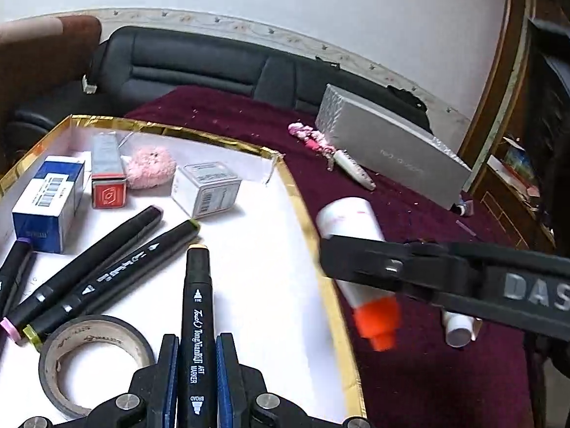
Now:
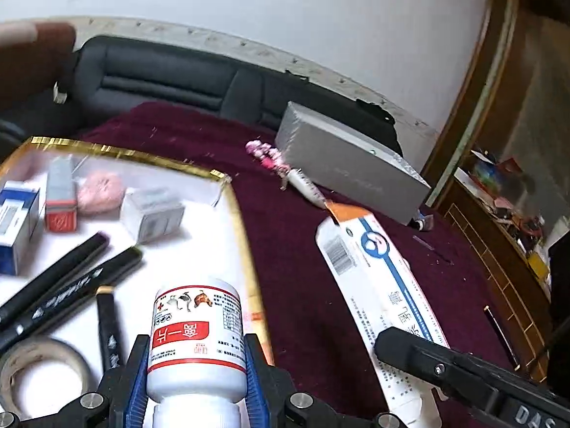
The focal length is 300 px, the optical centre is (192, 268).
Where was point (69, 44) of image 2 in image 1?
[96, 36]
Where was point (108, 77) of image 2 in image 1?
[137, 67]
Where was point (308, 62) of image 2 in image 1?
[338, 49]
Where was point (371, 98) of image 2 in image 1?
[402, 85]
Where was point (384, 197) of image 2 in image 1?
[427, 180]
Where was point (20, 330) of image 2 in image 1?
[67, 308]
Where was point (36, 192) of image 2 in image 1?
[81, 165]
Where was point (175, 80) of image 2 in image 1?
[206, 68]
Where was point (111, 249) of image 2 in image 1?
[165, 224]
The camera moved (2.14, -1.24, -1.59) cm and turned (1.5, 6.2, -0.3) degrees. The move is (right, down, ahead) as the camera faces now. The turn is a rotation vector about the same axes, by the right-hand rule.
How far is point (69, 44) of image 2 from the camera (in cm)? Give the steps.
In image 1: (96, 36)
Lens distortion: too large to triangulate
Depth by eye ≈ 121.4 cm
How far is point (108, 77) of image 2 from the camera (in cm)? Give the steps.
In image 1: (137, 67)
Lens distortion: too large to triangulate
Depth by eye ≈ 121.1 cm
